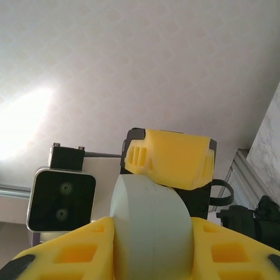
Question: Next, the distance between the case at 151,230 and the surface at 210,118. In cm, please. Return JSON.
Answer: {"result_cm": 66.6}

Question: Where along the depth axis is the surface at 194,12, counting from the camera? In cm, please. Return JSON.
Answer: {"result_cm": 57.1}

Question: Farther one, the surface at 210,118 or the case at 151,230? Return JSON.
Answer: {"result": "surface at 210,118"}

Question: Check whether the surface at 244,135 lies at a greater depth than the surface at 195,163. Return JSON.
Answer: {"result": true}

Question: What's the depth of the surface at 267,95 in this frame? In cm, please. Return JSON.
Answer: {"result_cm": 66.4}

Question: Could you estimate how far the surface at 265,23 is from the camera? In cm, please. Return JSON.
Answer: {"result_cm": 58.1}

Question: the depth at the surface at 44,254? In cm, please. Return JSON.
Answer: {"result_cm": 6.7}

